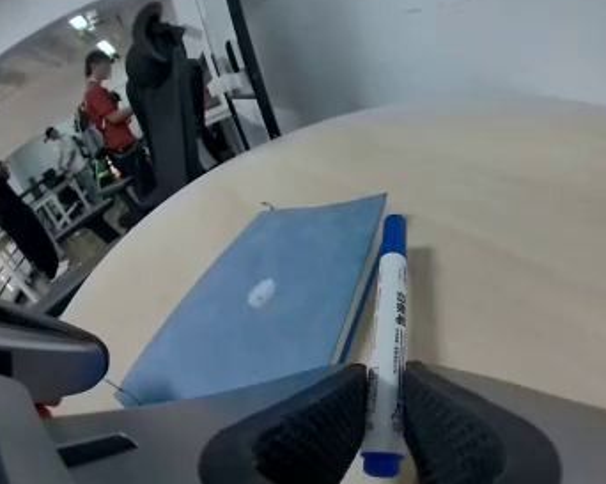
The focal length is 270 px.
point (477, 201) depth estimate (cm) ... 19.5
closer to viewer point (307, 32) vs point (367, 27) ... point (367, 27)
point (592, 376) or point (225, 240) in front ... point (592, 376)
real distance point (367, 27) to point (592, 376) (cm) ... 112.9
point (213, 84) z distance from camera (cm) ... 187.1
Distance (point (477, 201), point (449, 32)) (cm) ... 69.3
